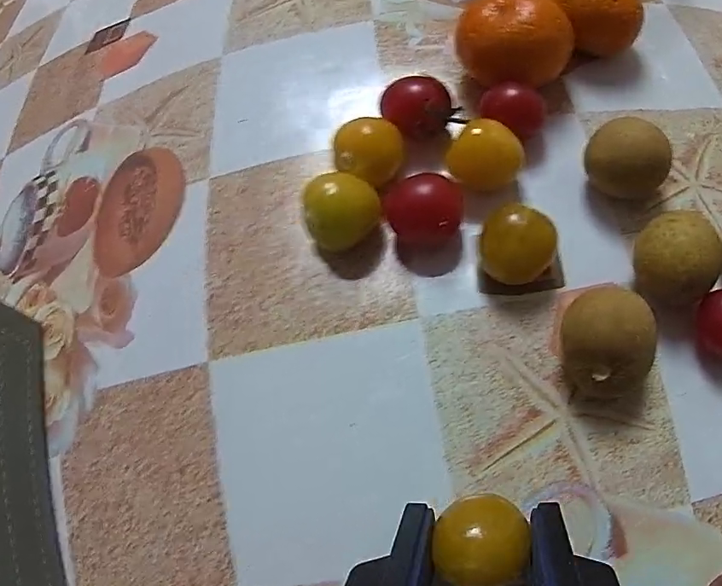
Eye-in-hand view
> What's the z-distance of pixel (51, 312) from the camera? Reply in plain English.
It's roughly 17.4 centimetres from the lens.
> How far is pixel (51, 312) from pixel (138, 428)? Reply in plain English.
Best guess: 6.4 centimetres.
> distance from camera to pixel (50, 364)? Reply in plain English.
Around 16.6 centimetres.
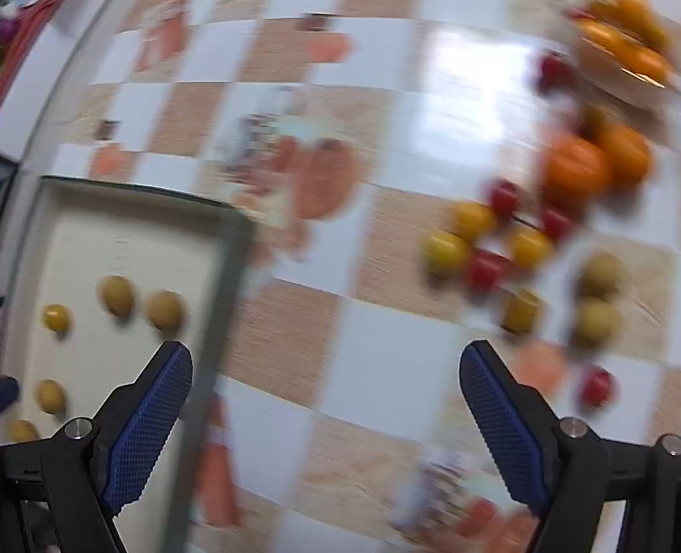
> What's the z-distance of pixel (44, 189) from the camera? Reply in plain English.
It's roughly 26.3 centimetres from the lens.
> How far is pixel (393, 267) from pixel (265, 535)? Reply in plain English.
Best guess: 18.3 centimetres.
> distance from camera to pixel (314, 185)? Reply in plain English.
Around 23.4 centimetres.
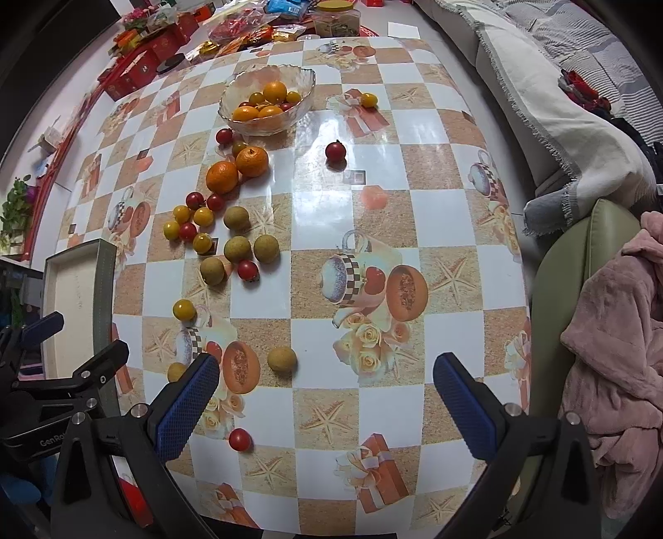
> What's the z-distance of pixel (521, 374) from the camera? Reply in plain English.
It's roughly 19.5 centimetres from the lens.
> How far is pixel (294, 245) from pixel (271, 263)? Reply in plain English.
Best guess: 2.9 centimetres.
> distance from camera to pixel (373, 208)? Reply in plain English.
Around 25.1 centimetres.
